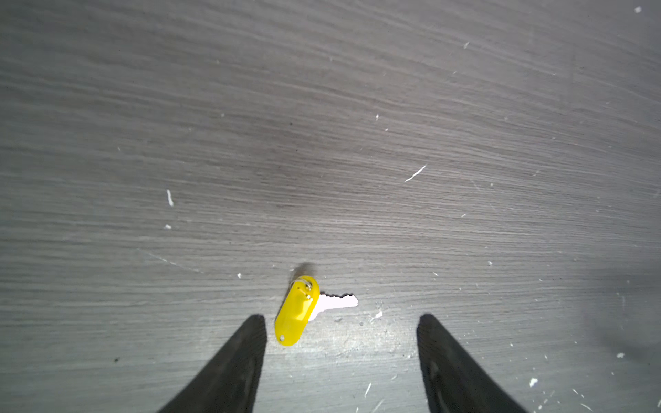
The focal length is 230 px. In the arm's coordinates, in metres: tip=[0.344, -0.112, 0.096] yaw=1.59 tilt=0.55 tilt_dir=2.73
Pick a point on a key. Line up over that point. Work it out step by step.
Key: at (296, 311)
Going straight down, the gripper lands at: (308, 271)
Offset right in the picture ≈ -0.009 m
Offset up in the picture ≈ -0.023 m
Picture right, in the arm's axes = (cos(yaw), sin(yaw)) = (cos(1.59), sin(1.59)) = (-0.019, 1.000)
Picture up, in the arm's axes = (-sin(yaw), cos(yaw)) = (-1.000, -0.019)
Move = offset right × picture right + offset up × picture up = -0.009 × (-0.019, 1.000) + (-0.023) × (-1.000, -0.019) = (0.023, -0.009) m
New position = tip + move = (0.344, -0.112) + (0.023, -0.009) = (0.367, -0.121) m
Distance to move = √(0.023² + (-0.009)²) = 0.025 m
Lined up before moving (within 0.02 m)? 0.025 ≥ 0.02, so no
